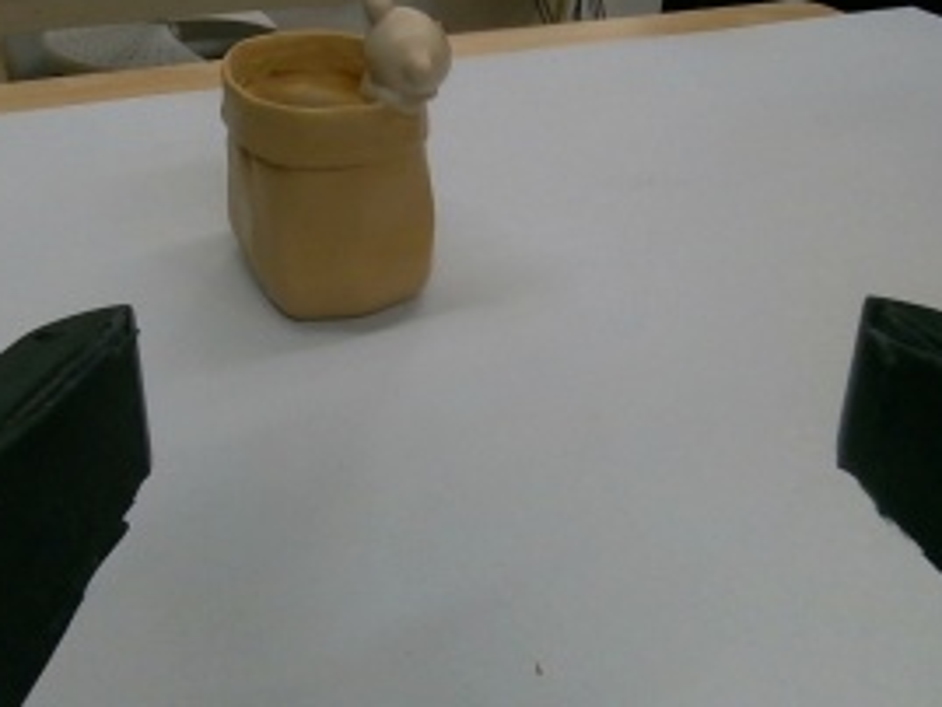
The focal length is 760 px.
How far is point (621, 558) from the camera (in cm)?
20.0
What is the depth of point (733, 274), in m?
0.31
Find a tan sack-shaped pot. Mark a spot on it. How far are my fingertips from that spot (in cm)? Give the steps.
Where the fingertips would meet: at (478, 338), depth ~ 11.4 cm
Tan sack-shaped pot: at (330, 173), depth ~ 24.0 cm
Forward = object depth - fingertip depth = 24.0 - 11.4 = 12.6 cm
Right of the fingertips ~ -3.6 cm
Down from the fingertips ~ -4.3 cm
Distance = sqrt(forward**2 + right**2 + down**2) = sqrt(12.6**2 + (-3.6)**2 + (-4.3)**2) = 13.8 cm
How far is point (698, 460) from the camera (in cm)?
22.9
